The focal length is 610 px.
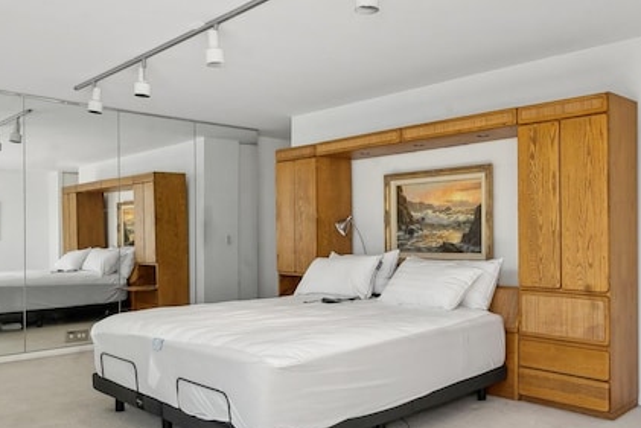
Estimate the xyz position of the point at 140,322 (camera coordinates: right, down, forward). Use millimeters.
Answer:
(-1103, 672, 3843)

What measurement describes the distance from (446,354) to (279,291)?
2.92 metres

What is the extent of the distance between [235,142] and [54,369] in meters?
3.46

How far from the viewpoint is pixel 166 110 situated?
6.76 m

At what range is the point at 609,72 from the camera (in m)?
4.15

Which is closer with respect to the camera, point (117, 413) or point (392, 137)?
point (117, 413)

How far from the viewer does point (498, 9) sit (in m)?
3.63

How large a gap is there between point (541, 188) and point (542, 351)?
110 cm

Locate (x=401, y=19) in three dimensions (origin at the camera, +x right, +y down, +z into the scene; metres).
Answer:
(0.51, -1.20, 3.83)

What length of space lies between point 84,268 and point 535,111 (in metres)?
4.73

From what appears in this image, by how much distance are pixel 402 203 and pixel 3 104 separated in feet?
12.4

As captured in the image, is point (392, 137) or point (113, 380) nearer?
point (113, 380)

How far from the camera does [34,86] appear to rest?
18.6 ft

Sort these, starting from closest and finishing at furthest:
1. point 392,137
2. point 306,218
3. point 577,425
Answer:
point 577,425 → point 392,137 → point 306,218

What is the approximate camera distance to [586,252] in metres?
3.73

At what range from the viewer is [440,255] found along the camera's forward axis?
5.17 meters

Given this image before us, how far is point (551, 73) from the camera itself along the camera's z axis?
4.48m

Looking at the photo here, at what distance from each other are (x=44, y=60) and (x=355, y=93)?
256 cm

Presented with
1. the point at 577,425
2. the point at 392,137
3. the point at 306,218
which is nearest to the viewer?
the point at 577,425

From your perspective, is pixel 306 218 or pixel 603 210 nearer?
pixel 603 210

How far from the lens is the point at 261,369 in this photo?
2811mm

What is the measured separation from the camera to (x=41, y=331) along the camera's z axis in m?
6.16

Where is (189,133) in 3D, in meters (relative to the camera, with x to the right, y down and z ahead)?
(-1.51, -0.93, 7.36)
